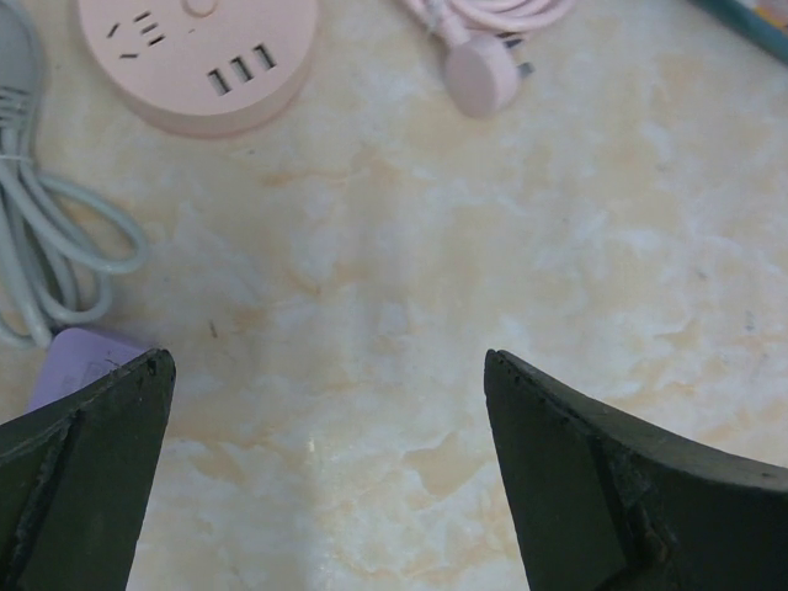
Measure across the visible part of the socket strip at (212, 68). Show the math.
Physical span ~ 9.2 cm
Edges: (102, 68), (307, 68)
Apparent span = 307 - 102 = 205 px
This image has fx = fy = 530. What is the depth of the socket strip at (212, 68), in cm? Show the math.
Distance = focal length * physical span / apparent span = 530 * 9.2 / 205 = 23.8 cm
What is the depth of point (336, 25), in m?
0.276
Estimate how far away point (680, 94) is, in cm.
29.1
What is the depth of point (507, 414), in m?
0.129
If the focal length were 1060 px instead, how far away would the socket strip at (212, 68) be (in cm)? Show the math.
Distance = focal length * physical span / apparent span = 1060 * 9.2 / 205 = 47.6 cm
